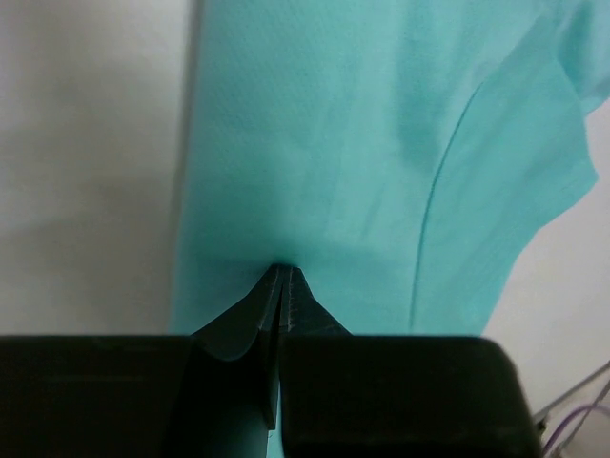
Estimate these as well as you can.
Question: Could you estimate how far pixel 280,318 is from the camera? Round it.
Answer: It's roughly 9 centimeters from the lens.

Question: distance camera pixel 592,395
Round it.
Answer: 66 centimeters from the camera.

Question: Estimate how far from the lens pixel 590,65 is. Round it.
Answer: About 17 centimeters from the camera.

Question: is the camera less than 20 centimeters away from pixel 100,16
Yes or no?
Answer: Yes.

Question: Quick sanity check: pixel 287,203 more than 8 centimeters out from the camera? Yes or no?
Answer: Yes.

